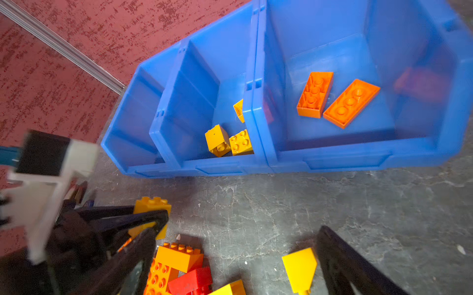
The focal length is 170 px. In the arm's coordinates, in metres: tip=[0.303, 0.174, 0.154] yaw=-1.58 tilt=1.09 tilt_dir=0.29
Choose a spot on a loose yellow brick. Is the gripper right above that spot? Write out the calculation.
Loose yellow brick: pixel (299, 268)
Where the gripper would land: (291, 243)
Error right in the picture: about 0.011 m
Error up in the picture: about -0.021 m
Picture right, in the arm's axes = (cos(yaw), sin(yaw)) = (cos(-1.58), sin(-1.58)) = (-0.009, -1.000)
Picture up, in the arm's axes = (-sin(yaw), cos(yaw)) = (1.000, -0.009)
Move = error right * picture right + error up * picture up = 0.011 * (-0.009, -1.000) + (-0.021) * (1.000, -0.009) = (-0.021, -0.011) m
New position = tip + move = (0.303, 0.174) + (-0.021, -0.011) = (0.282, 0.163) m
Distance to move = sqrt((-0.021)^2 + (-0.011)^2) = 0.024 m
Lined up (within 0.02 m)? 0.024 >= 0.02, so no
